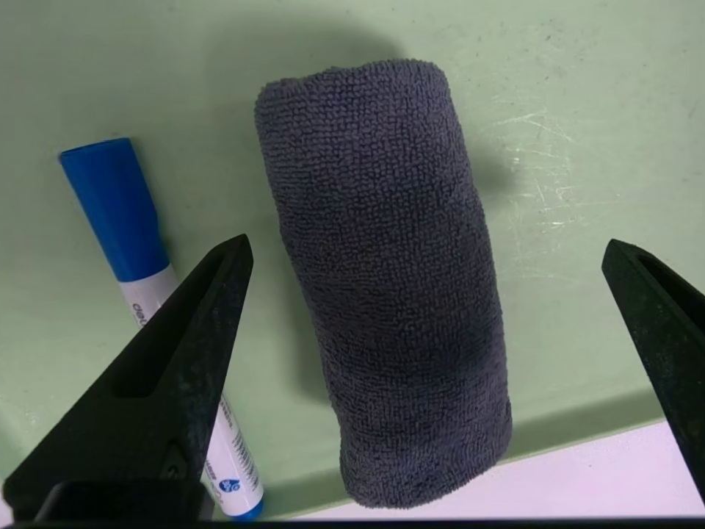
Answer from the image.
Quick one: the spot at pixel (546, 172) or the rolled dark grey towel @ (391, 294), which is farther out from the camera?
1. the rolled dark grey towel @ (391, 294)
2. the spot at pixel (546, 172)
2. the spot at pixel (546, 172)
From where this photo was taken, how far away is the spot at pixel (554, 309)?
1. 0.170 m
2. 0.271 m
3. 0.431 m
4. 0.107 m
1. 0.170 m
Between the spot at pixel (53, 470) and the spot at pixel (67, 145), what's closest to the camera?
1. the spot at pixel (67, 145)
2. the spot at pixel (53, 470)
2. the spot at pixel (53, 470)
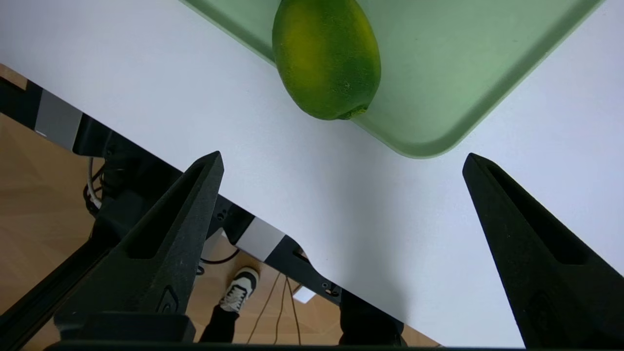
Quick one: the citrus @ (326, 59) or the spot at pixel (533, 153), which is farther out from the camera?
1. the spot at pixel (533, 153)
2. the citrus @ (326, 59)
1. the spot at pixel (533, 153)
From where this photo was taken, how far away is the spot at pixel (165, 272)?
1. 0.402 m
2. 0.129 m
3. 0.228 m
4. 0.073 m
4. 0.073 m
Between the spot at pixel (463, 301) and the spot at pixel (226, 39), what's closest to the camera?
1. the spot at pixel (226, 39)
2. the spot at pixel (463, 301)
1. the spot at pixel (226, 39)
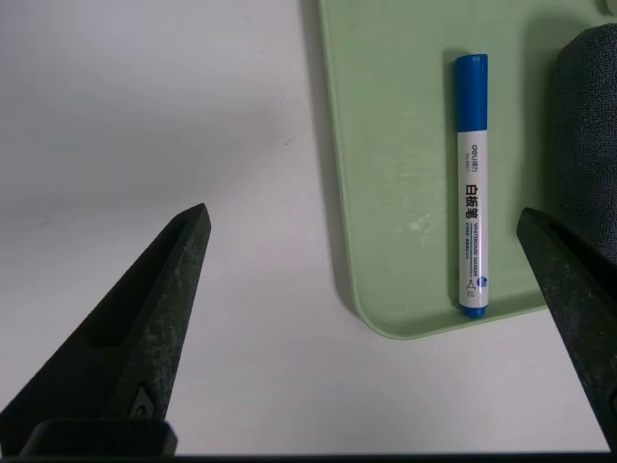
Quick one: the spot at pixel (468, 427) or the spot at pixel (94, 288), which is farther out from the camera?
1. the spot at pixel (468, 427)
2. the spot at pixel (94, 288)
1. the spot at pixel (468, 427)
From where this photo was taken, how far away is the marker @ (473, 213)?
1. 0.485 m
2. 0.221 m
2. 0.221 m
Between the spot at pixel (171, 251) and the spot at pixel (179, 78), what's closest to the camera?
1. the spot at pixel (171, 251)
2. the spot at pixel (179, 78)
1. the spot at pixel (171, 251)
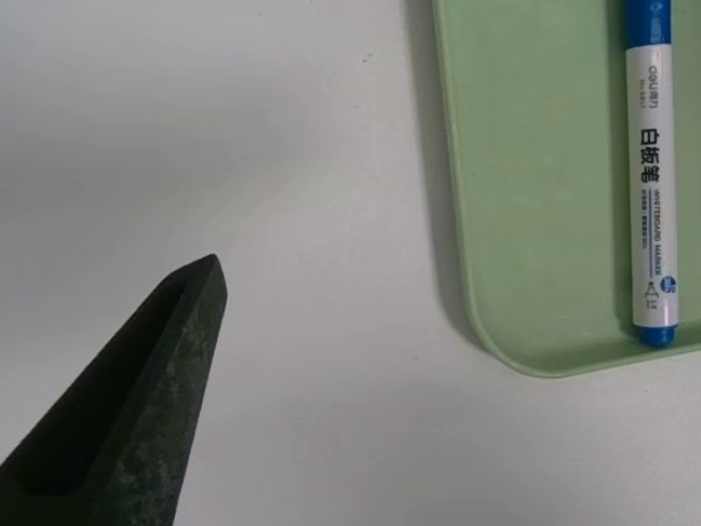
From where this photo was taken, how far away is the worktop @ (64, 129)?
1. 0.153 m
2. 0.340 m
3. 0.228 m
3. 0.228 m
